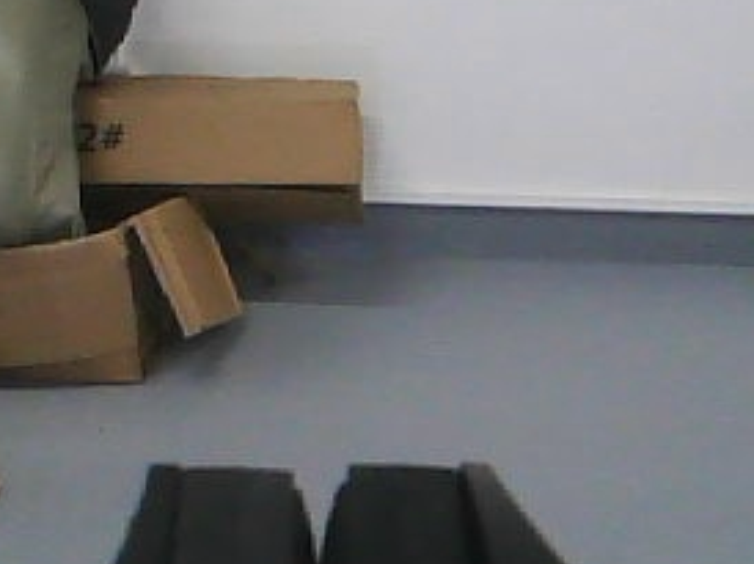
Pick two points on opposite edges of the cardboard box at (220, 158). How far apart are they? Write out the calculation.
Actual size ≈ 24.5 cm
Opposite edges: (220, 78), (220, 221)
Size in pixels = 221 - 78 = 143 px
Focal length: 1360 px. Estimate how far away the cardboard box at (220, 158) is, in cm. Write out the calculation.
Distance = focal length * actual size / size in pixels = 1360 * 24.5 / 143 = 233.0 cm
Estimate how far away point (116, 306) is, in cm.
198.4
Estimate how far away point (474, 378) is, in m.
2.06
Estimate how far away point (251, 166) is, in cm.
215.0
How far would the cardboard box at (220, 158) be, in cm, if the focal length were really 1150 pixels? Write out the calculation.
Distance = focal length * actual size / size in pixels = 1150 * 24.5 / 143 = 197.0 cm
